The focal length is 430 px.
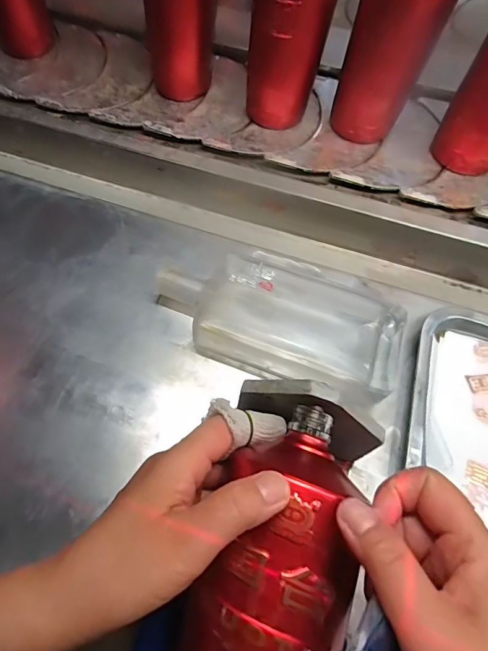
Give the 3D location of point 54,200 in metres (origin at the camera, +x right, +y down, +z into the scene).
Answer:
(-0.236, -0.156, 0.495)

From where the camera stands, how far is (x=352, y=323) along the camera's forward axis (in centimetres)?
40.0

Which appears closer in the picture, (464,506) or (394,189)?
(464,506)

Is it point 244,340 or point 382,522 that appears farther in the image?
point 244,340

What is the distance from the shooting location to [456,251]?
49.4 cm

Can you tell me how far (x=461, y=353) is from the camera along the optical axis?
43.2cm

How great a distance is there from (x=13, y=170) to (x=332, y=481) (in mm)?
559

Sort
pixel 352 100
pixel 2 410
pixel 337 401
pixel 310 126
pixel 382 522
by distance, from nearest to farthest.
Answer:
pixel 382 522 → pixel 337 401 → pixel 2 410 → pixel 352 100 → pixel 310 126

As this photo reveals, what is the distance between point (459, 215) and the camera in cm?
48.2

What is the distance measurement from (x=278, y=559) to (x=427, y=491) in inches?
3.25

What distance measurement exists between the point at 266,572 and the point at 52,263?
1.200ft

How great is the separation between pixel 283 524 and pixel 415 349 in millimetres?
251

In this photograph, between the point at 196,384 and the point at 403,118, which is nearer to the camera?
the point at 196,384

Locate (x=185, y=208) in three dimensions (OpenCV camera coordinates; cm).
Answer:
(-7.5, -15.0, 52.4)

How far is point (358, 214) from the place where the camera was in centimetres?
48.2

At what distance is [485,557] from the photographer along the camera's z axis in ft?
0.71

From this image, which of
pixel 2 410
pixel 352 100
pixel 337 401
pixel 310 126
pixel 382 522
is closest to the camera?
pixel 382 522

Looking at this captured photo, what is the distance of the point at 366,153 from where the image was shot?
1.673ft

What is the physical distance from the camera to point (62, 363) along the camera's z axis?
399 millimetres

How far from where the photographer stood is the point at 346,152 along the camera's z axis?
0.50 meters

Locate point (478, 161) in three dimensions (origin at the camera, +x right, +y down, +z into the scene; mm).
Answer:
(254, -183, 482)

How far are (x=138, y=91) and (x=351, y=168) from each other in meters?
0.30

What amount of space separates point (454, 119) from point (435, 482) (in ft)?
1.33
